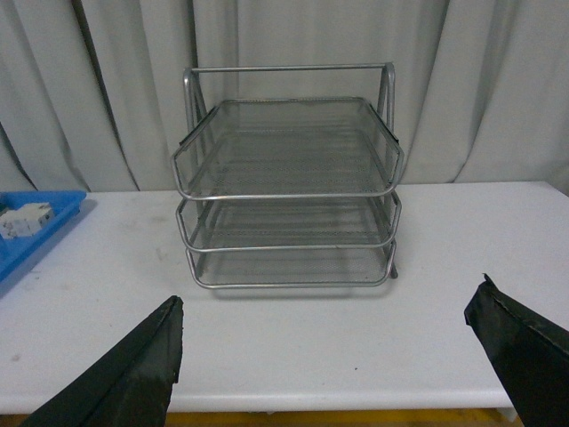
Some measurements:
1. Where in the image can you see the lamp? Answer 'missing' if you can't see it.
missing
